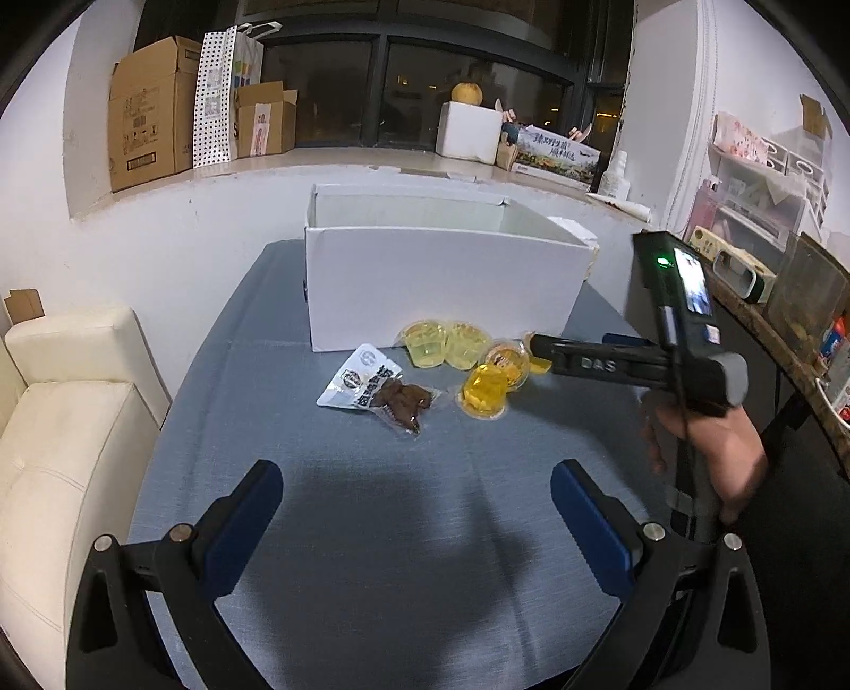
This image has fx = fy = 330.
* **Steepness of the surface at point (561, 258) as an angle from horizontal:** 90 degrees
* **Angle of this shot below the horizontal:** 37 degrees
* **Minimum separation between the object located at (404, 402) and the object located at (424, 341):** 4 cm
